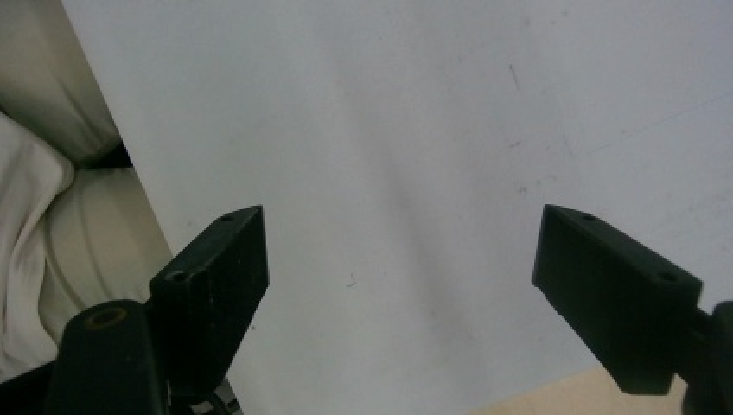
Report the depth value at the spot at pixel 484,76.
Approximately 218 millimetres

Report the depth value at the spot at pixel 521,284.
Approximately 225 millimetres

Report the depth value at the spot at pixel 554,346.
Approximately 226 millimetres

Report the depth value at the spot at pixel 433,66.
Approximately 220 millimetres

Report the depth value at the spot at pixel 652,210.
Approximately 217 millimetres

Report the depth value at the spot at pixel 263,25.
Approximately 224 millimetres

